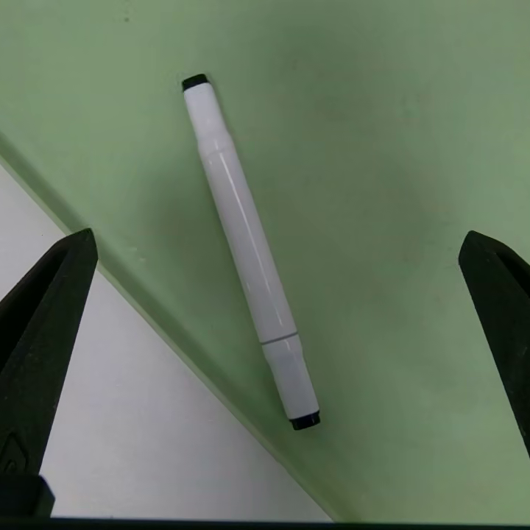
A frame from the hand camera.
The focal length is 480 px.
How long does the marker measure from end to end, in cm? Write numbers in words.
Answer:
Fifteen centimetres.
